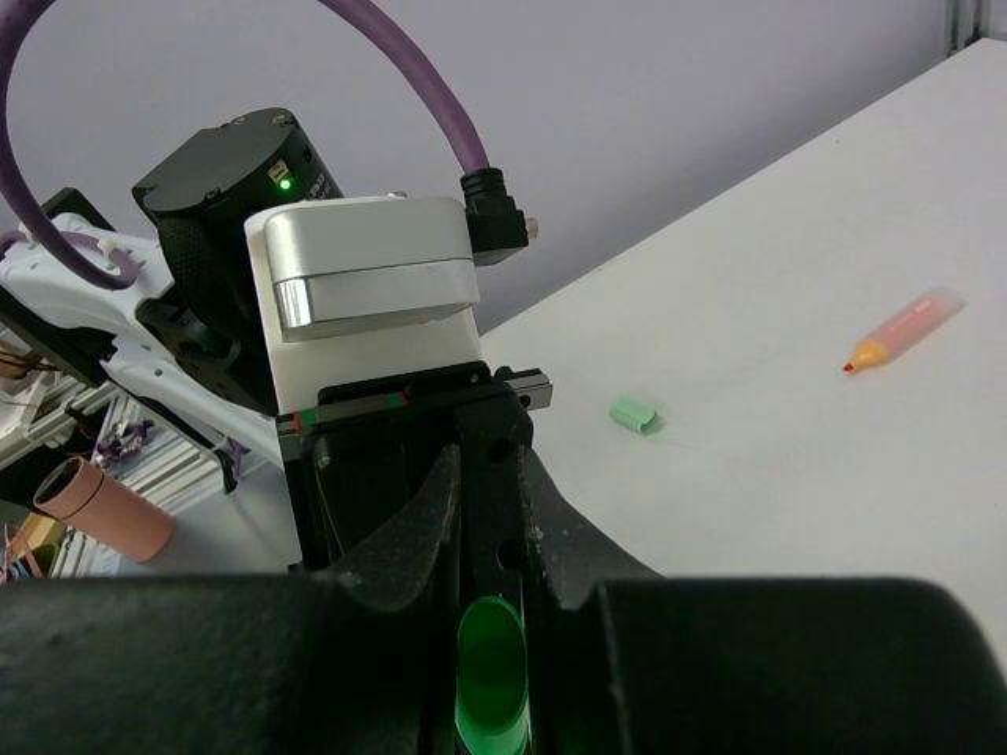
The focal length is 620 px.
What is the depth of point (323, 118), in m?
0.590
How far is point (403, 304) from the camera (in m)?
0.123
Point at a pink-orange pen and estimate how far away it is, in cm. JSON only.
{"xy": [905, 332], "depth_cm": 47.1}
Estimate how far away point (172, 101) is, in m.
0.548
